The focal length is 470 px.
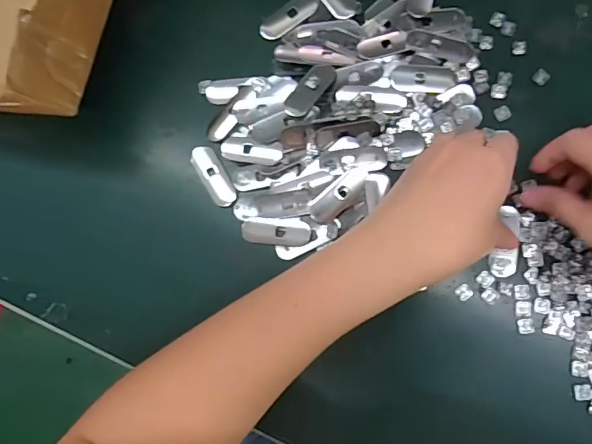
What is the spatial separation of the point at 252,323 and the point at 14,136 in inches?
10.27

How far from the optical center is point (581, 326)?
30.7 cm

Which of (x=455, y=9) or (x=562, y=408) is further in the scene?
(x=455, y=9)

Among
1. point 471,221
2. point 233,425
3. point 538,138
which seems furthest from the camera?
point 538,138

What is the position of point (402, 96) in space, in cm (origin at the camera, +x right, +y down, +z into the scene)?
(7.9, -9.3, 34.2)

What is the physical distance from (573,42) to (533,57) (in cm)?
3.1

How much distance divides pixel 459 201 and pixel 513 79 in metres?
0.143

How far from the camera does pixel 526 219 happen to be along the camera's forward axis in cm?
32.4

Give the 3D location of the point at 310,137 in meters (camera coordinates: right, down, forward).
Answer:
(0.011, -0.062, 0.346)

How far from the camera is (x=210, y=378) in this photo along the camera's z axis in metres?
0.279

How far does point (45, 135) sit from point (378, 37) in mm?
276

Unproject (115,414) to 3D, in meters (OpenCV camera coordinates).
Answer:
(-0.105, 0.112, 0.281)

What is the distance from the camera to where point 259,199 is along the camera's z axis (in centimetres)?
35.3

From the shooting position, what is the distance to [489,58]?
34.2 cm

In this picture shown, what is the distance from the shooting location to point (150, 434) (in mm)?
271

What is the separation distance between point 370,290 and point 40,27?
26.5 centimetres

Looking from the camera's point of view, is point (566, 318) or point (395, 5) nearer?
point (566, 318)

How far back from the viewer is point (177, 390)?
0.280 metres

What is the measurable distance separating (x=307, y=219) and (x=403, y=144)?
0.090 meters

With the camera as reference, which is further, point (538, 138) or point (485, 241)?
point (538, 138)

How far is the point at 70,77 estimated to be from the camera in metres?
0.336

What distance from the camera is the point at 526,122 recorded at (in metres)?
0.332

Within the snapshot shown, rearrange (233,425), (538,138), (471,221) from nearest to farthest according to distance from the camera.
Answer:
(471,221), (233,425), (538,138)
